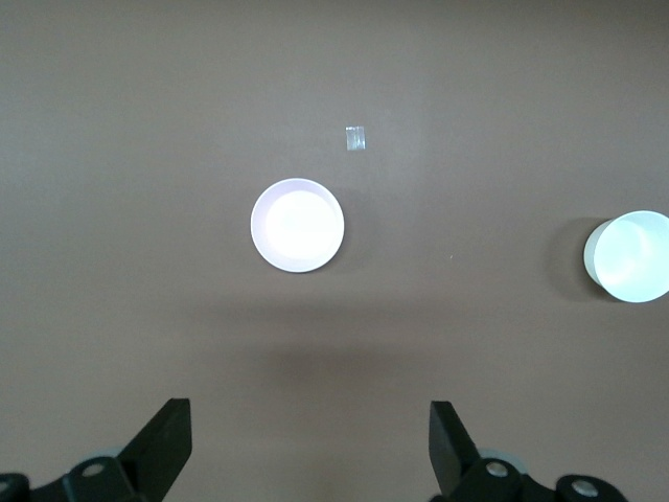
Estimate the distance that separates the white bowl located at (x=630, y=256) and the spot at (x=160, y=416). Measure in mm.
632 mm
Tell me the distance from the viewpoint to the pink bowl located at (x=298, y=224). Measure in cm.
55.1 cm
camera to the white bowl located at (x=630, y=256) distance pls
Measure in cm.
55.7 cm
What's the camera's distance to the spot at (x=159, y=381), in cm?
58.3 cm
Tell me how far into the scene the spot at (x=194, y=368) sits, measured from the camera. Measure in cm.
58.0 cm
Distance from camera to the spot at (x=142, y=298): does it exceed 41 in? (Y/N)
N
